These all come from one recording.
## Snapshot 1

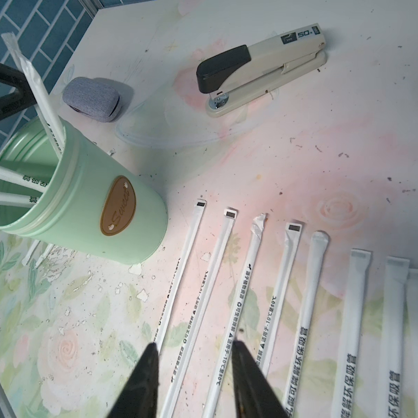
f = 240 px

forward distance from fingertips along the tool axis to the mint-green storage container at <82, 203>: 11.7 centimeters
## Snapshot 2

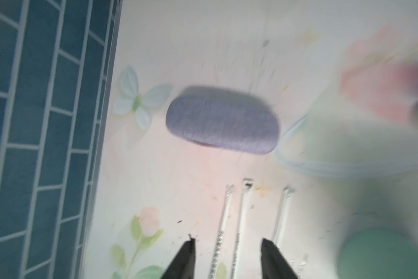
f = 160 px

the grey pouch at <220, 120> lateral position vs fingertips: left by 0.8 centimeters
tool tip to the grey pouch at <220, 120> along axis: 14.8 centimeters
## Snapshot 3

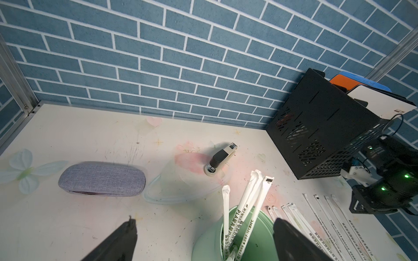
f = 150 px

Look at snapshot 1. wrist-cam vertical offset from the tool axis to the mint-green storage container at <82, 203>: up by 1.0 centimeters
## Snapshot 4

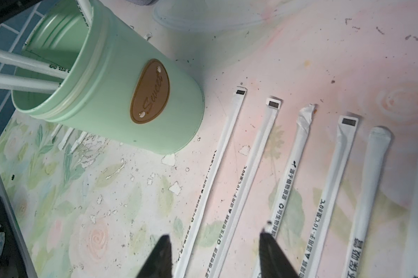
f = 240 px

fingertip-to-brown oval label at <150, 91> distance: 14.8 centimeters
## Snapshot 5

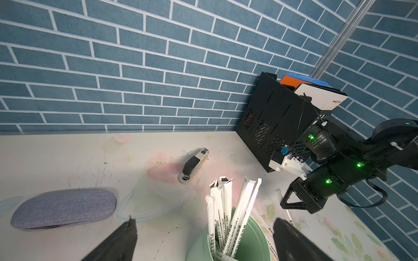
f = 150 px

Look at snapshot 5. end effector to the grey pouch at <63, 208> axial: 14.2 centimeters
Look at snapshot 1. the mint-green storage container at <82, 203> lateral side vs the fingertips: left
